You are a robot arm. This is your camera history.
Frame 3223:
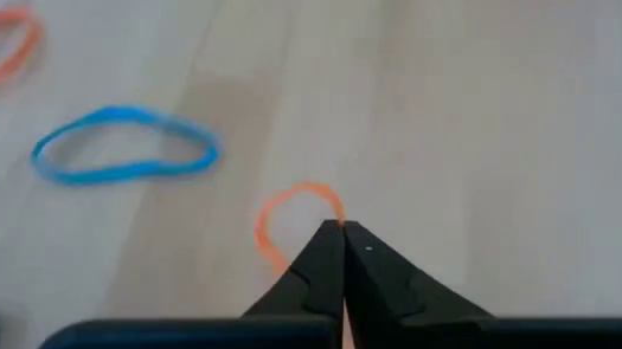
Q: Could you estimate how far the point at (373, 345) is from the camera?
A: 0.073 m
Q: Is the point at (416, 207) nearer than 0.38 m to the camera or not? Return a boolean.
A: true
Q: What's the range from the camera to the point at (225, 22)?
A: 0.205 m
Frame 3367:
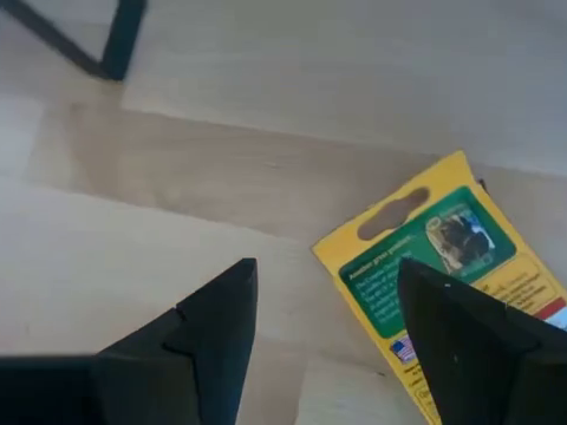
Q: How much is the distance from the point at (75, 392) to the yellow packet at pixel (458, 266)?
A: 0.139 m
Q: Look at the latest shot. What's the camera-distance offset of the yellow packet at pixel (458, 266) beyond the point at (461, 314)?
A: 0.071 m
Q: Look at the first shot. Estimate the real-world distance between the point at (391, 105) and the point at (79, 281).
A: 0.157 m
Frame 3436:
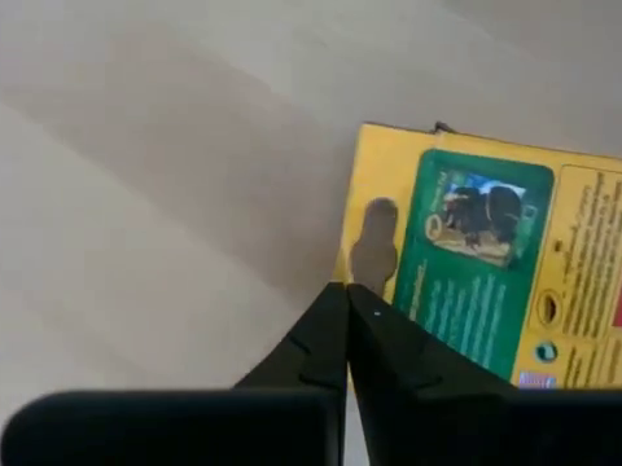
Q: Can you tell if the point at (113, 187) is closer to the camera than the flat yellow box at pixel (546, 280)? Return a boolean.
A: false
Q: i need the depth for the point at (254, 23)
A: 0.122 m
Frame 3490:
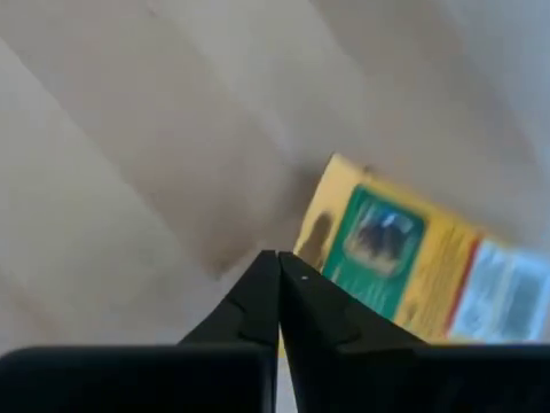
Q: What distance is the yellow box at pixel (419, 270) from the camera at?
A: 0.136 m
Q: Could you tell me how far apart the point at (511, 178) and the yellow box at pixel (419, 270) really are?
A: 0.076 m
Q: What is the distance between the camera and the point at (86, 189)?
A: 0.115 m
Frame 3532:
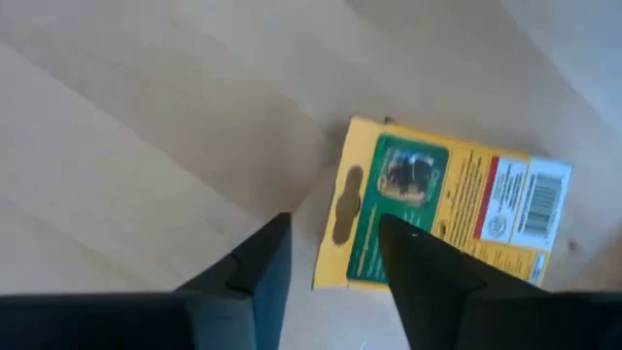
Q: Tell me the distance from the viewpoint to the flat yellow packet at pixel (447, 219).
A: 0.128 m
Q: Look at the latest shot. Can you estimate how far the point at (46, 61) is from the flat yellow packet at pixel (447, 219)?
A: 0.162 m
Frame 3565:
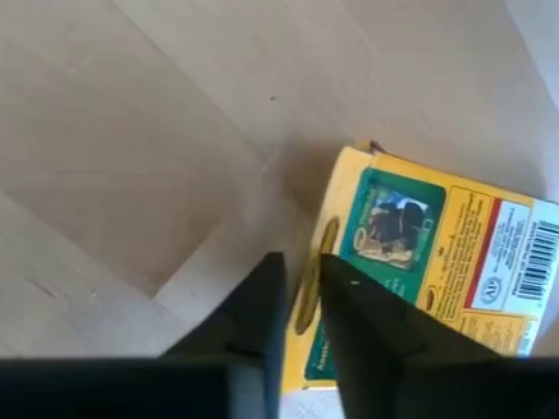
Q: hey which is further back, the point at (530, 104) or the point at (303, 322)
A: the point at (530, 104)
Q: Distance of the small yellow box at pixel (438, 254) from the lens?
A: 0.128 m
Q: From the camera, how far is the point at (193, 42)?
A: 0.098 m
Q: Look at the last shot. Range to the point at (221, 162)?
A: 0.107 m
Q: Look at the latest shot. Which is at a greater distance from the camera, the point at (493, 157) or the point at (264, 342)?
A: the point at (493, 157)
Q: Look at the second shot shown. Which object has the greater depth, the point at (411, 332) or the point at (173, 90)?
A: the point at (173, 90)
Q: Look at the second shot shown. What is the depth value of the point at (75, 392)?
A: 0.036 m
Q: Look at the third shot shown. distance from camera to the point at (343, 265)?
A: 0.114 m
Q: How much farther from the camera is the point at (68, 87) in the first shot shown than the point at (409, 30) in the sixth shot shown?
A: 0.061 m
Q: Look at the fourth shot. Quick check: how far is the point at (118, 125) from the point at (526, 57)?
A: 0.182 m
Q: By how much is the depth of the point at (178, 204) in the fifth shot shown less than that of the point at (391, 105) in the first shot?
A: 0.066 m
